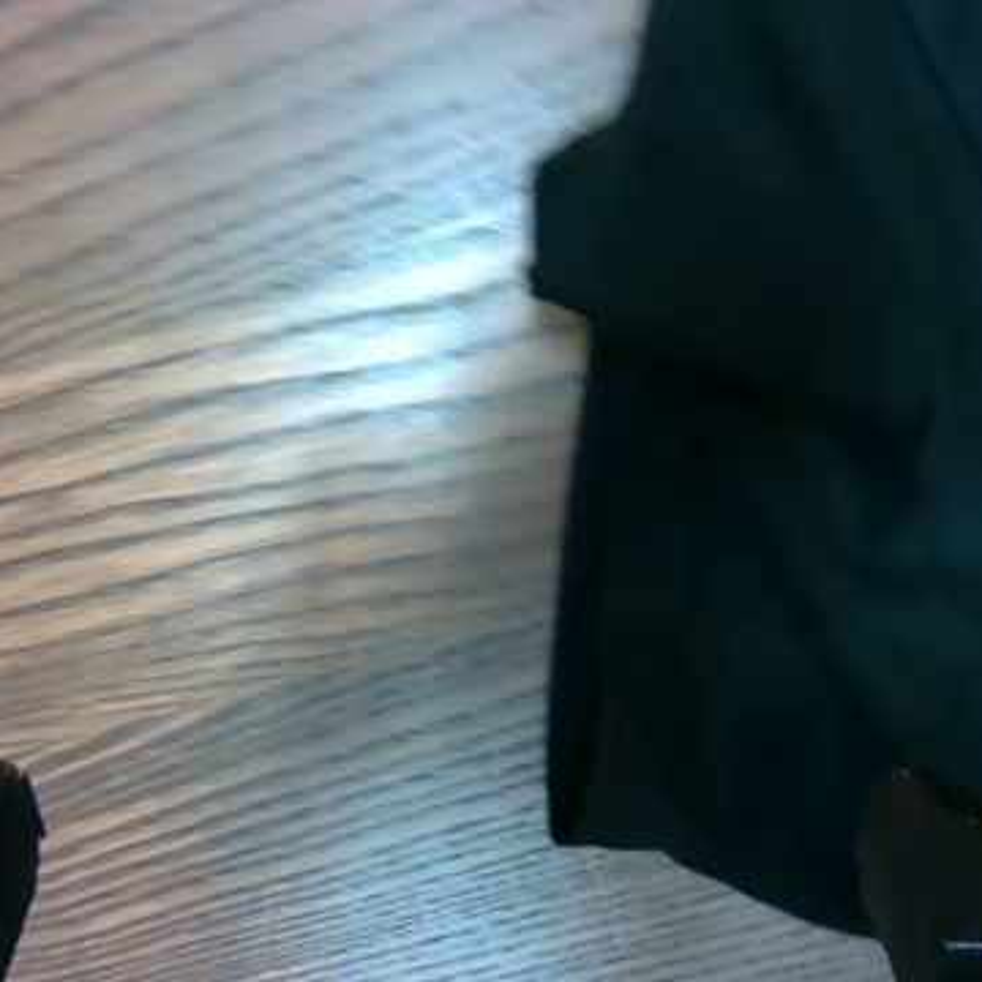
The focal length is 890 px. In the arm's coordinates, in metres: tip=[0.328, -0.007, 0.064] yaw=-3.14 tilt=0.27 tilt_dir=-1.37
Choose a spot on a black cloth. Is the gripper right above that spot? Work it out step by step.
Black cloth: pixel (931, 230)
Going straight down, the gripper lands at: (470, 610)
Offset right in the image: about 0.077 m
Offset up in the image: about 0.069 m
Image right, in the arm's axes = (cos(yaw), sin(yaw)) = (cos(-3.14), sin(-3.14)) = (-1.000, -0.002)
Image up, in the arm's axes = (-sin(yaw), cos(yaw)) = (0.002, -1.000)
Move = offset right * image right + offset up * image up = 0.077 * (-1.000, -0.002) + 0.069 * (0.002, -1.000) = (-0.077, -0.069) m
New position = tip + move = (0.328, -0.007) + (-0.077, -0.069) = (0.251, -0.076) m
Distance to move = sqrt((-0.077)^2 + (-0.069)^2) = 0.103 m
Lined up (within 0.02 m)? 0.103 >= 0.02, so no
